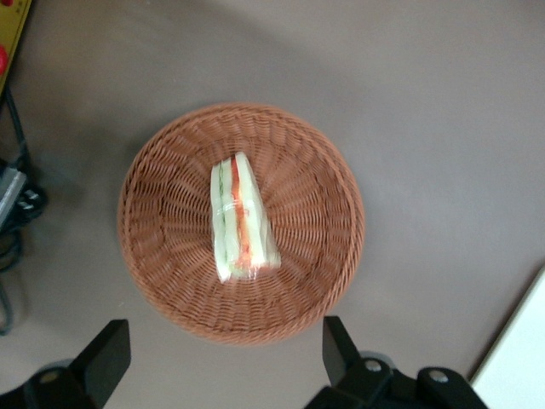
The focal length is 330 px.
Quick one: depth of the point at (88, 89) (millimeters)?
Approximately 418 millimeters.
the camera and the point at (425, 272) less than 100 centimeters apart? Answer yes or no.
Yes
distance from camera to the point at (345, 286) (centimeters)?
That's 40 centimeters.
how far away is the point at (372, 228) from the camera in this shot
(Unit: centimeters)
44 centimeters.
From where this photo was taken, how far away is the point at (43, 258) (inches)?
18 inches or so.
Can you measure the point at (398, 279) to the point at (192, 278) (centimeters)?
They're about 28 centimeters apart.
